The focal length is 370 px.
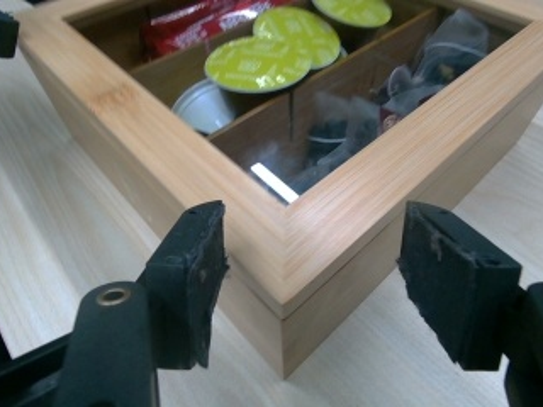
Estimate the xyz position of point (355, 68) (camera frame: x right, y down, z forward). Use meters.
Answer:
(0.046, -0.074, 0.200)

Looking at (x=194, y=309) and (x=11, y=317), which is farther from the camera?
(x=11, y=317)

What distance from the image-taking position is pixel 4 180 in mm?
251

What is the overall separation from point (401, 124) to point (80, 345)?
13.0cm

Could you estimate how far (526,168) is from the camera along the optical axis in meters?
0.242

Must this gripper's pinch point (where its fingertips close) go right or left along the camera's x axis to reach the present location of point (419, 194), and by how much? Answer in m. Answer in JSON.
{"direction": "right", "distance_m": 0.044}

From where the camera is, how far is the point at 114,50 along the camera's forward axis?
0.245 m

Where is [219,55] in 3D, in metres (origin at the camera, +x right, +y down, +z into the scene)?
(-0.026, -0.076, 0.189)

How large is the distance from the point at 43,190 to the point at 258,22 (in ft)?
0.574

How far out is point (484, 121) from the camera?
14.3cm

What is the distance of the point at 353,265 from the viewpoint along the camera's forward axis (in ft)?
0.435

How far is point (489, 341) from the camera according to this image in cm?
7.1

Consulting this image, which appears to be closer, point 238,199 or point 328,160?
point 238,199

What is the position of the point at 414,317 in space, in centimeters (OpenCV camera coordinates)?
(7.2, 5.7, 18.2)

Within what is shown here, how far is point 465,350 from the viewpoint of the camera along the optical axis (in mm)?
72

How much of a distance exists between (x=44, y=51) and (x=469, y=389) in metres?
0.257

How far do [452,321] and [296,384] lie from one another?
11.1cm

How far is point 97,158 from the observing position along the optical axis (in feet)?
0.753

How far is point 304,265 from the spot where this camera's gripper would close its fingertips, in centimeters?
1.1

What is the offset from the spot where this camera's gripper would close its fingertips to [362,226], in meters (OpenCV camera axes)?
(0.017, -0.001, 0.003)

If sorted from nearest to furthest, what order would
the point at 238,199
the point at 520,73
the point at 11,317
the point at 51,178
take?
the point at 238,199
the point at 520,73
the point at 11,317
the point at 51,178

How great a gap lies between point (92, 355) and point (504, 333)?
7.2 cm

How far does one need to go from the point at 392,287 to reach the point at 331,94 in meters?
0.108

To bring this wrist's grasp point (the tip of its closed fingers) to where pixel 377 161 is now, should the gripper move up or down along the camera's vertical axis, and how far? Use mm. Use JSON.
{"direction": "up", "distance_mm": 23}

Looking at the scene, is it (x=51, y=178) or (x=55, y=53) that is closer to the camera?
(x=55, y=53)

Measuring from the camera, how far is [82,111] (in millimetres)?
171

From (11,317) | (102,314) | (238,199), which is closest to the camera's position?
(102,314)
